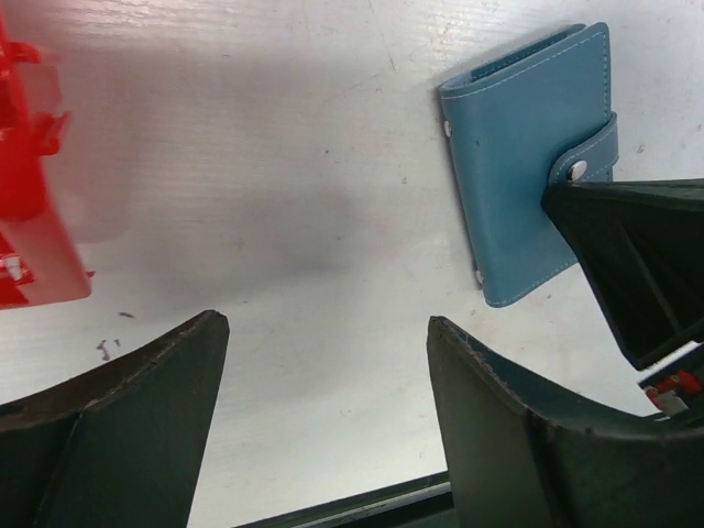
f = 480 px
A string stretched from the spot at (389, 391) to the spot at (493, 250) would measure 0.088 meters.
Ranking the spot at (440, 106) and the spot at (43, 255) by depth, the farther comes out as the spot at (440, 106).
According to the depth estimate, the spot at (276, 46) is 0.159 meters from the camera.
